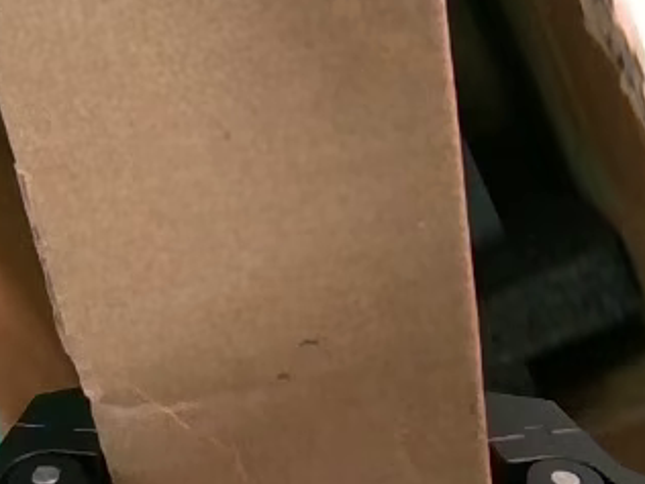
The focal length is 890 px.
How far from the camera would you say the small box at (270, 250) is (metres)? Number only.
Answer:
0.114
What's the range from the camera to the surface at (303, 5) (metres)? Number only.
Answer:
0.106
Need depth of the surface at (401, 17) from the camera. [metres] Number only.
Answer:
0.107
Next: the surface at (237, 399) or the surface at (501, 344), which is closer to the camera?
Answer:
surface at (237, 399)
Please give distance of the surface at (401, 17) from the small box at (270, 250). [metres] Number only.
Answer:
0.032
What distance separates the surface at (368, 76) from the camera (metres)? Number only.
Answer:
0.109
